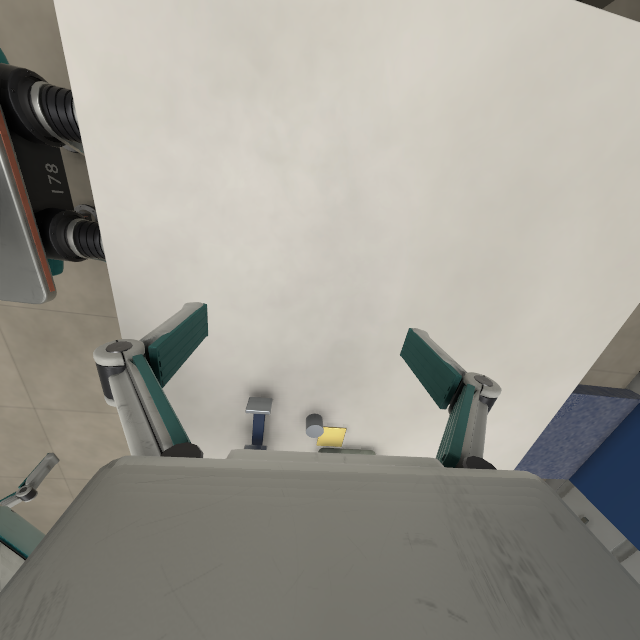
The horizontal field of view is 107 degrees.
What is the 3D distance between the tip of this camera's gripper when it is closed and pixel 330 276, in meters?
0.172

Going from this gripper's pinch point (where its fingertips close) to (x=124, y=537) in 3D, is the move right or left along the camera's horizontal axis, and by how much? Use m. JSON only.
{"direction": "left", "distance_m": 0.022}

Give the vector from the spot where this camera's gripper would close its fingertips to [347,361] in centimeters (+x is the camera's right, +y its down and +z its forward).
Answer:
(5.2, 6.1, 21.8)

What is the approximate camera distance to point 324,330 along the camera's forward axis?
1.191ft

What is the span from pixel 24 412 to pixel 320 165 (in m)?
1.989

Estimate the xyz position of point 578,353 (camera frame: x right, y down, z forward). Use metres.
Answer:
(0.458, 0.059, 0.415)

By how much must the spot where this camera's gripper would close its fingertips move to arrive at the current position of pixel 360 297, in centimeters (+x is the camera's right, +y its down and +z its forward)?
(6.6, -4.1, 17.2)

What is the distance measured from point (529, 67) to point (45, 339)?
1.768m

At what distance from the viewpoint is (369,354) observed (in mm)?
387

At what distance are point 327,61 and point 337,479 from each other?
35.0 centimetres

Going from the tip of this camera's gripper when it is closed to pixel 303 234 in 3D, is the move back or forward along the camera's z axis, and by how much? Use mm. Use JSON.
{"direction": "forward", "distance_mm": 131}

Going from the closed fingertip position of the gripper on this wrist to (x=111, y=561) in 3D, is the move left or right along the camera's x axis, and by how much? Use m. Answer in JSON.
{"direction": "left", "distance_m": 0.022}

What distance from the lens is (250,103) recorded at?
24.7 centimetres

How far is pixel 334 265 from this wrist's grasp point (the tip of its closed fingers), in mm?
174

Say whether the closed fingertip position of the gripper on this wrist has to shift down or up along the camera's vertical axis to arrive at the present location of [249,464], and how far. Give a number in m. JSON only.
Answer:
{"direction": "down", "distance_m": 0.021}

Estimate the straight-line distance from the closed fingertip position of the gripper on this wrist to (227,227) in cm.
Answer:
20.6

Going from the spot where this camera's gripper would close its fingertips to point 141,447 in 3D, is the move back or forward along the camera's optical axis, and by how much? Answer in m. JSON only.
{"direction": "back", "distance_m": 0.102}

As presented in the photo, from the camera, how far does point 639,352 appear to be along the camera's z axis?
1366 mm

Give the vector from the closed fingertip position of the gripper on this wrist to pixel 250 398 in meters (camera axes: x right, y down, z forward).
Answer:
(-0.111, 0.125, 0.223)

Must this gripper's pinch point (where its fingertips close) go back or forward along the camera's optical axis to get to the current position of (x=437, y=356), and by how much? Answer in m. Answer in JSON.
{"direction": "back", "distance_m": 0.031}
